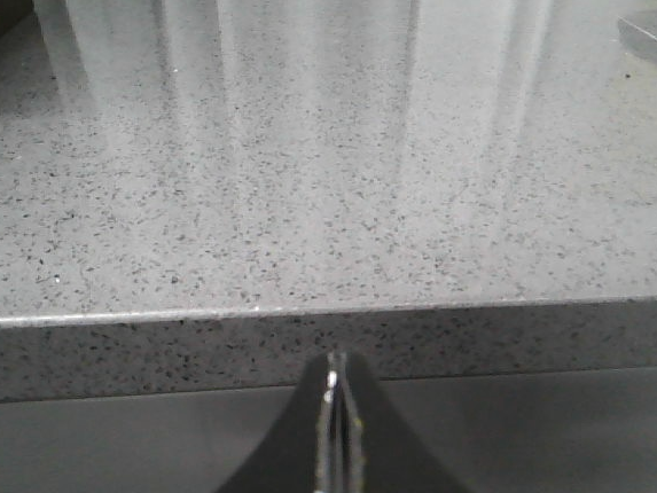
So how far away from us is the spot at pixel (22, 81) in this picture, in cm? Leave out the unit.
35.2

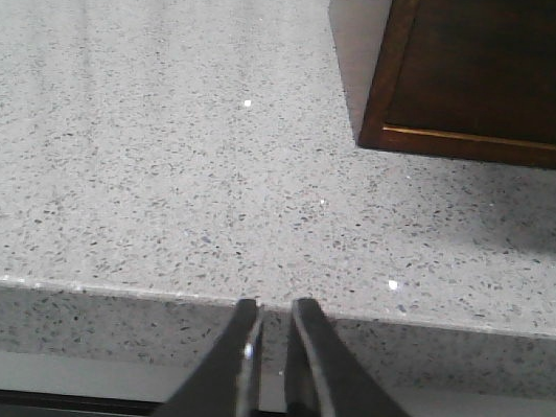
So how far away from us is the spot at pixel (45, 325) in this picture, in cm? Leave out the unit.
19.2

